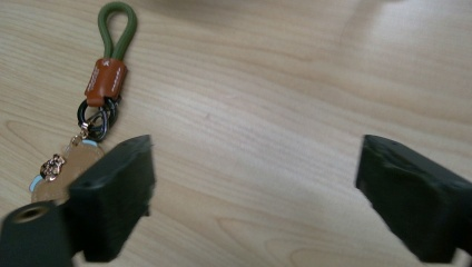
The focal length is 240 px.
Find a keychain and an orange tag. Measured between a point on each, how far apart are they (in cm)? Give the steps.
Keychain: pixel (61, 169), depth ≈ 16.7 cm
Orange tag: pixel (108, 73), depth ≈ 18.1 cm
Gap in the image plane ≈ 7.4 cm
Depth gap = 18.1 - 16.7 = 1.4 cm
Total distance = sqrt(gap in the image plane^2 + depth gap^2) = sqrt(7.4^2 + 1.4^2) = 7.5 cm
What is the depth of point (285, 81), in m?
0.17
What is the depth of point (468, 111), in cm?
15.2
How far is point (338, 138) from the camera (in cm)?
15.6
